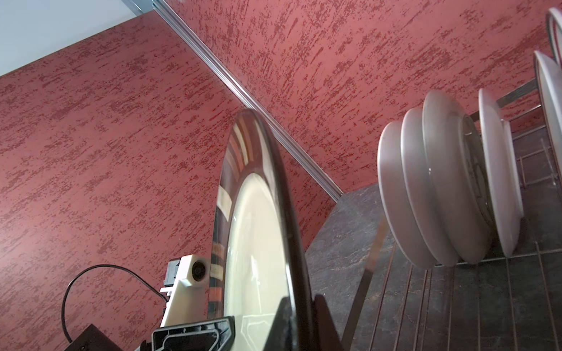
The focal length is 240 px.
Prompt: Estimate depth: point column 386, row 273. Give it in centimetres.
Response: Depth: 42.3 centimetres.

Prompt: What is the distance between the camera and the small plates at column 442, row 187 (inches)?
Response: Close to 9.0 inches.

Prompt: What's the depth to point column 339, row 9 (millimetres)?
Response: Approximately 504 millimetres.

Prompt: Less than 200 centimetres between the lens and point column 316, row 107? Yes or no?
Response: yes

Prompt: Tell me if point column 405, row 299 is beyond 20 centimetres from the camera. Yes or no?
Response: yes

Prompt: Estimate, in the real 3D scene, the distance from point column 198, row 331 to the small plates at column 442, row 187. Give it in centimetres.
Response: approx 25.3 centimetres

